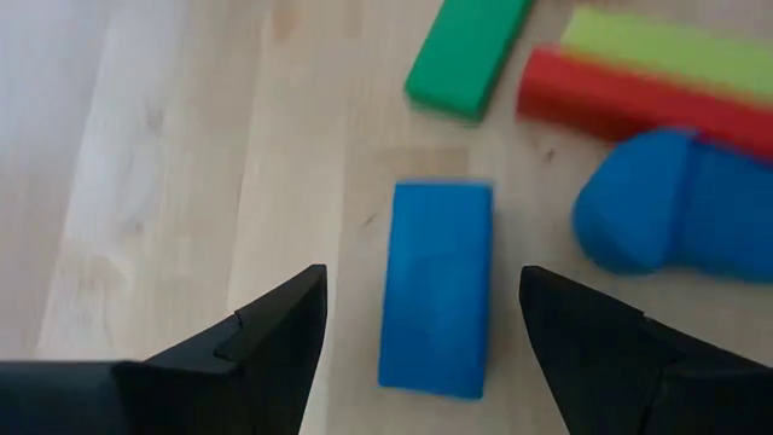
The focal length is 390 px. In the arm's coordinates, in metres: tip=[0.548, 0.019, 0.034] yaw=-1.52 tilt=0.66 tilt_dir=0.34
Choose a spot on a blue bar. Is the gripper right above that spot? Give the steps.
Blue bar: pixel (437, 286)
Going straight down, the gripper lands at: (428, 291)
Gap right in the image: about 0.003 m
Gap up in the image: about 0.002 m
Image right, in the arm's axes = (cos(yaw), sin(yaw)) = (cos(-1.52), sin(-1.52)) = (0.051, -0.999)
Image up, in the arm's axes = (-sin(yaw), cos(yaw)) = (0.999, 0.051)
Move = gap right * image right + gap up * image up = 0.003 * (0.051, -0.999) + 0.002 * (0.999, 0.051) = (0.002, -0.003) m
Target = tip + move = (0.548, 0.019) + (0.002, -0.003) = (0.550, 0.016) m
Distance to move = sqrt(0.002^2 + (-0.003)^2) = 0.004 m
Lined up (within 0.02 m)? 0.004 < 0.02, so yes
